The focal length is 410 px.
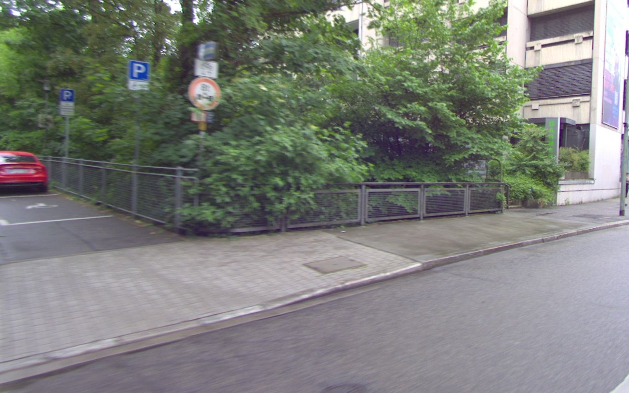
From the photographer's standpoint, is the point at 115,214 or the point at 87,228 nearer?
the point at 87,228

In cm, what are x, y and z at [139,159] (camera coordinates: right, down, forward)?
(-479, -100, 1172)

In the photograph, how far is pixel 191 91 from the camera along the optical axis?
25.8 ft

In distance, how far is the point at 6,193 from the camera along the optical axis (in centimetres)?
1480

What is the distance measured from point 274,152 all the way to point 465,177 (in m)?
7.43

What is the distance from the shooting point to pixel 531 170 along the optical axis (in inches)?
670

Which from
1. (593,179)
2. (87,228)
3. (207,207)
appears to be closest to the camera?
(207,207)

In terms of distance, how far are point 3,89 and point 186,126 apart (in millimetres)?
23509

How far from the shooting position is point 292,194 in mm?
8246

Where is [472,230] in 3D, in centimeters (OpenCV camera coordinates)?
(368, 76, 945)

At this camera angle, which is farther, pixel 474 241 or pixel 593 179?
pixel 593 179

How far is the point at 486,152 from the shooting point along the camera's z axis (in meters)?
12.5

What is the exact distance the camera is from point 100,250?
6720 millimetres

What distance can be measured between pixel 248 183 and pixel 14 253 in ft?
11.9

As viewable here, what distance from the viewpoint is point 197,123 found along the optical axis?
377 inches

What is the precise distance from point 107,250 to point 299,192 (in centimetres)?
358

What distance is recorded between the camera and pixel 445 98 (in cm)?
1428

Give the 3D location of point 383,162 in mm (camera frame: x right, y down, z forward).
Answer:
(2345, -1117, 13777)

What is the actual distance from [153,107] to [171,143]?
64.9 inches

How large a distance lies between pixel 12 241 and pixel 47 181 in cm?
914

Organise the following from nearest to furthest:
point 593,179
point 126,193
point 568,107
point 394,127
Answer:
point 126,193 → point 394,127 → point 593,179 → point 568,107

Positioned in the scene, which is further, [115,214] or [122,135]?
[122,135]

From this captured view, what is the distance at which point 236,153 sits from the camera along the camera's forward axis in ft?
25.4
